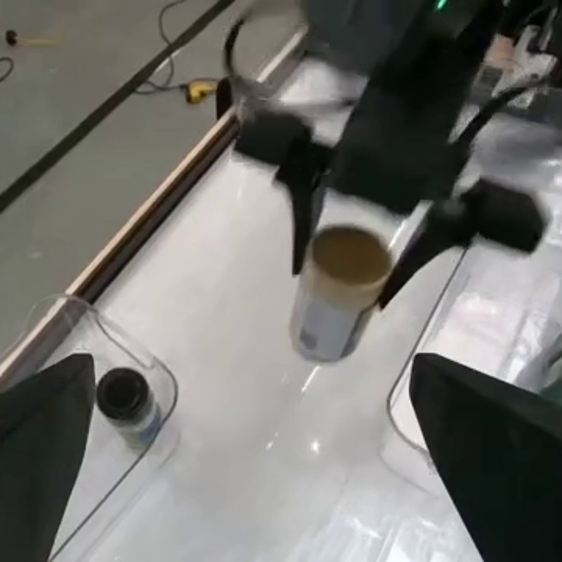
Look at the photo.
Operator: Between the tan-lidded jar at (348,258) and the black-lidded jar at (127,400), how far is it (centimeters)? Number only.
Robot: 20.5
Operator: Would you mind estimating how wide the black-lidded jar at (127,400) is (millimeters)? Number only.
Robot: 41
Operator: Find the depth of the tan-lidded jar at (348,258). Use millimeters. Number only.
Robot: 331
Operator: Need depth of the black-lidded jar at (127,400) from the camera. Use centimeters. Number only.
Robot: 40.5
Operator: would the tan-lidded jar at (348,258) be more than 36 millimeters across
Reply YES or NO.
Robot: YES.
